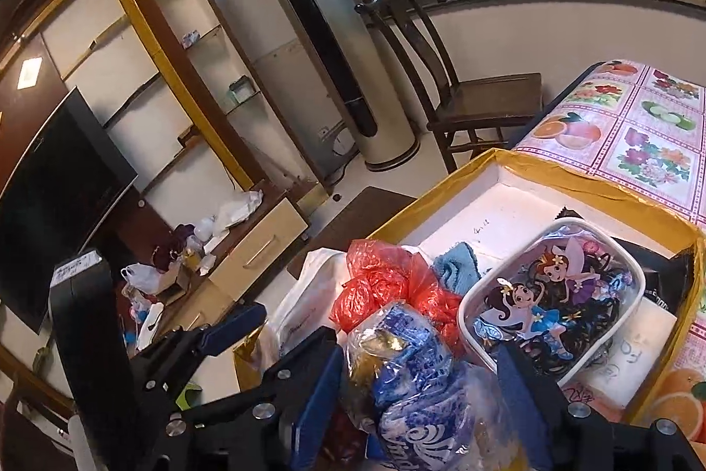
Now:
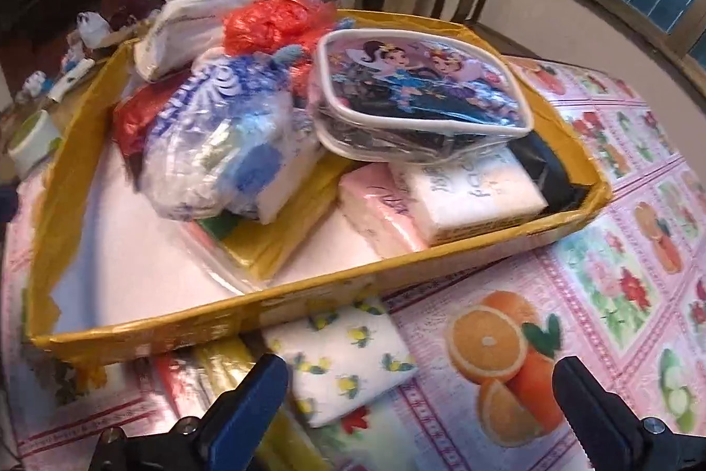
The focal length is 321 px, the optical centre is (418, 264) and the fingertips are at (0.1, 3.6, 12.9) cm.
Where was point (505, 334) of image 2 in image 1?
[683, 405]
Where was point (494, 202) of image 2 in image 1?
[647, 355]
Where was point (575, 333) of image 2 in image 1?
out of view
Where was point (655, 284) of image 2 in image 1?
out of view
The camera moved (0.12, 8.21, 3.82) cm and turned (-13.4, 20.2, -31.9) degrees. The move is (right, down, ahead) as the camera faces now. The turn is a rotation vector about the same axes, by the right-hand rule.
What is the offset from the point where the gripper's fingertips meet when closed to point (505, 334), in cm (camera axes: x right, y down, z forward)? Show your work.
In image 1: (683, 405)
Lens distortion: too large to triangulate
Depth ≈ 18.0 cm
Right of the camera ≈ 5.1 cm
Down from the camera ≈ 4.1 cm
Offset = (right, down, depth) - fingertips = (5.1, 4.1, 18.0) - (0.1, 3.6, 12.9) = (5.0, 0.5, 5.1) cm
Between the fingers? no
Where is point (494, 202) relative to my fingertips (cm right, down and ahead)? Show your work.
In image 1: (647, 355)
Lens distortion: too large to triangulate
Depth ≈ 13.7 cm
Right of the camera ≈ 3.4 cm
Down from the camera ≈ -2.7 cm
Offset = (right, down, depth) - fingertips = (3.4, -2.7, 13.7) - (0.1, 3.6, 12.9) = (3.3, -6.3, 0.8) cm
Between the fingers? no
